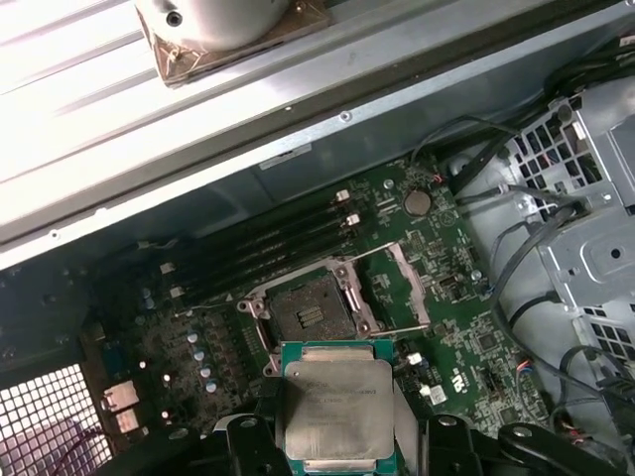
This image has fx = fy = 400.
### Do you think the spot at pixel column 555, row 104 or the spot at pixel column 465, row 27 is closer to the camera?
spot at pixel column 555, row 104

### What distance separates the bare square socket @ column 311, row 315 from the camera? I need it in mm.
311

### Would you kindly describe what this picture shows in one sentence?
A black gripper holds a computer processor over a green motherboard with an empty socket, inside an open metal computer case.

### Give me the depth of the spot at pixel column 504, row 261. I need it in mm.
326

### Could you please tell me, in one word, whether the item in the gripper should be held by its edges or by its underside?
Edges

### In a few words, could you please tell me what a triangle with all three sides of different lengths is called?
A scalene triangle

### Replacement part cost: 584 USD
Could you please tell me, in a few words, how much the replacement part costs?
584 USD

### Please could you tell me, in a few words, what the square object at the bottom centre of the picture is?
A computer processor (CPU)

